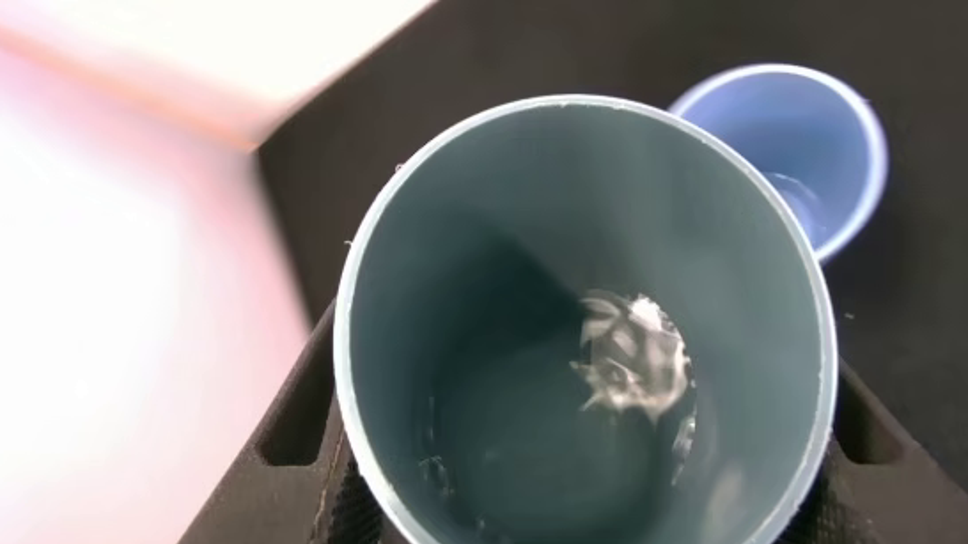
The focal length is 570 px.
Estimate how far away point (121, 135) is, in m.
0.387
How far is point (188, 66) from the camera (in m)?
0.403
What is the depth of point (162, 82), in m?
0.408
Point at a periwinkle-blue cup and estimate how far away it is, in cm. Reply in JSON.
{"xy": [784, 112], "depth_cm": 22.7}
